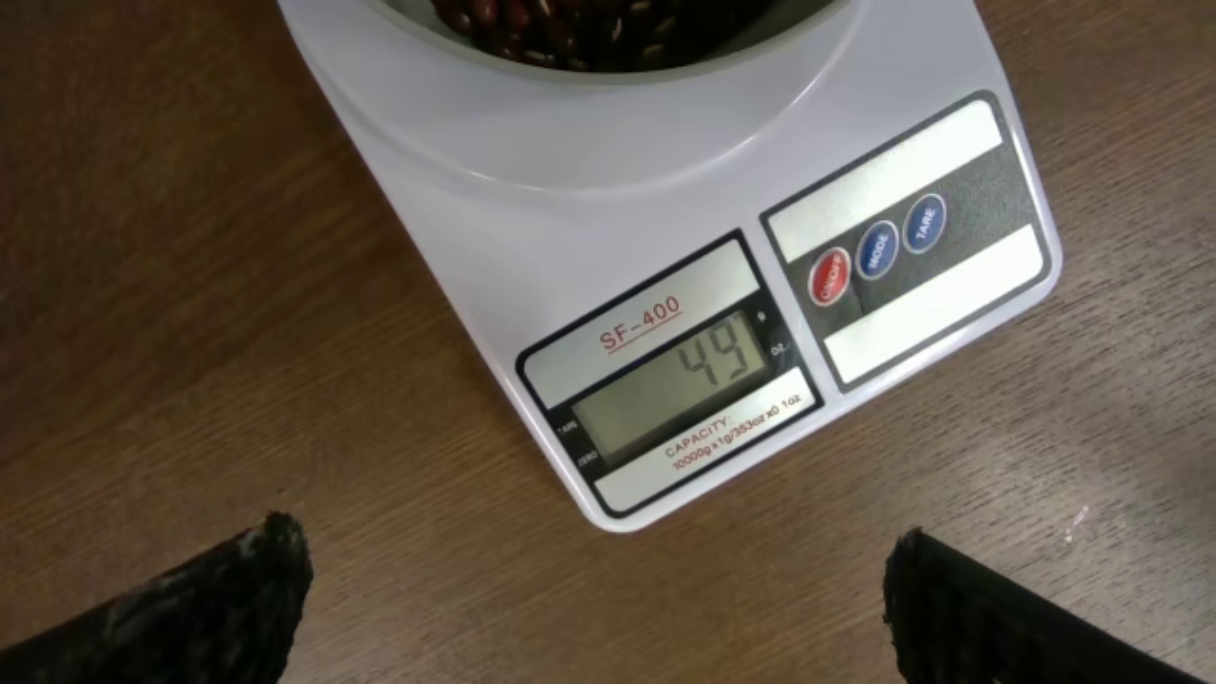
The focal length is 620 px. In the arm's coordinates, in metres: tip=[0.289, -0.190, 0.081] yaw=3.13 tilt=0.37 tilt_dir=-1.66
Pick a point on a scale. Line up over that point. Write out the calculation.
Scale: at (724, 234)
Spot straight below the gripper: (597, 444)
Offset right in the image ≈ 0.032 m
Offset up in the image ≈ 0.056 m
Image right, in the arm's axes = (cos(yaw), sin(yaw)) = (cos(3.13), sin(3.13)) = (-1.000, 0.012)
Image up, in the arm's axes = (-sin(yaw), cos(yaw)) = (-0.012, -1.000)
Move = offset right * image right + offset up * image up = 0.032 * (-1.000, 0.012) + 0.056 * (-0.012, -1.000) = (-0.033, -0.056) m
New position = tip + move = (0.289, -0.190) + (-0.033, -0.056) = (0.256, -0.246) m
Distance to move = sqrt((-0.033)^2 + (-0.056)^2) = 0.065 m
Lined up before moving (within 0.02 m)? 0.065 >= 0.02, so no
